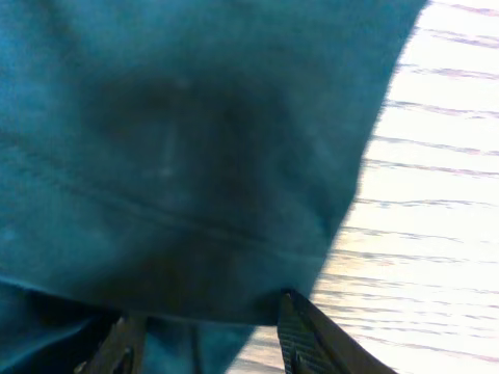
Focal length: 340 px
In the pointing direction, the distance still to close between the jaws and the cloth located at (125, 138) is 2.4 cm.
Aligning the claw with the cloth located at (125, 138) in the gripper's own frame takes 2.5 cm left and 4.2 cm up.
